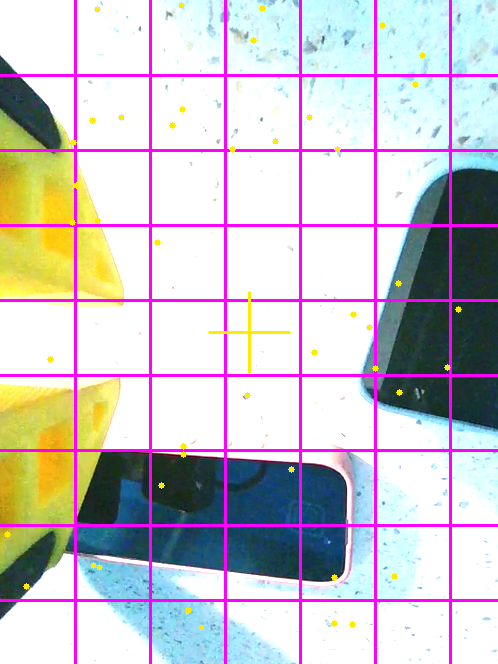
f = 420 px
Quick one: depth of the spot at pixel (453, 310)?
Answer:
Around 109 millimetres.
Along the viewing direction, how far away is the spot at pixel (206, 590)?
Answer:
Around 215 millimetres.
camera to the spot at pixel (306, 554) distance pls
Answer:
Around 166 millimetres.
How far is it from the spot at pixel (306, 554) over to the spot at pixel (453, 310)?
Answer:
Around 116 millimetres.
